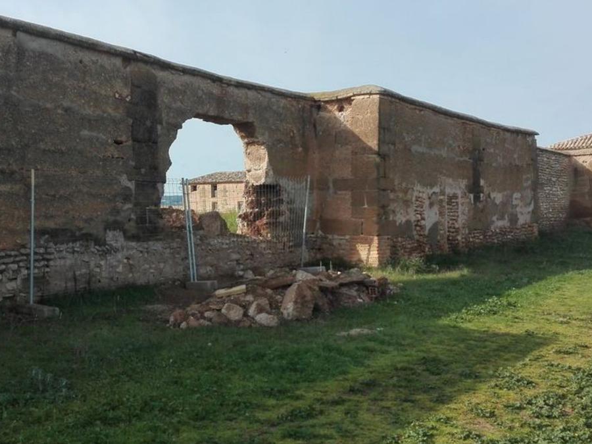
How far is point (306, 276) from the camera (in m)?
9.14
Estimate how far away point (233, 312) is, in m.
7.45
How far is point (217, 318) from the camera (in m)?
7.36
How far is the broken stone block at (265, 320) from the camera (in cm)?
734.0
